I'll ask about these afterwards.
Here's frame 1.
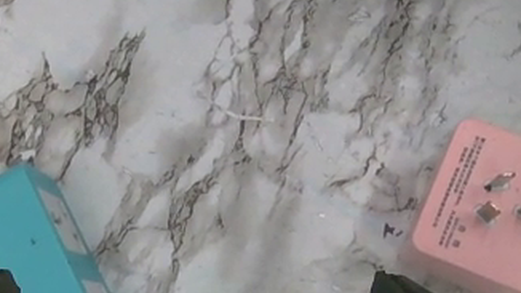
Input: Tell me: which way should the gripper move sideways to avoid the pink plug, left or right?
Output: left
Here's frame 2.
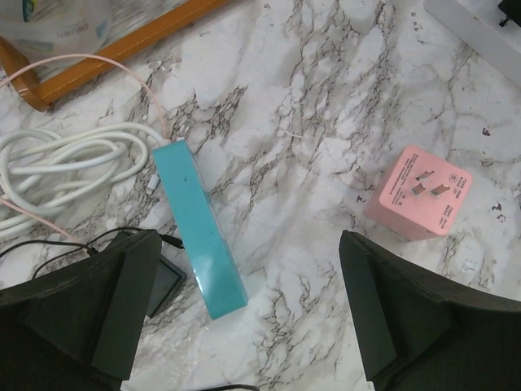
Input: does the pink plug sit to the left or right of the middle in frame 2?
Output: right
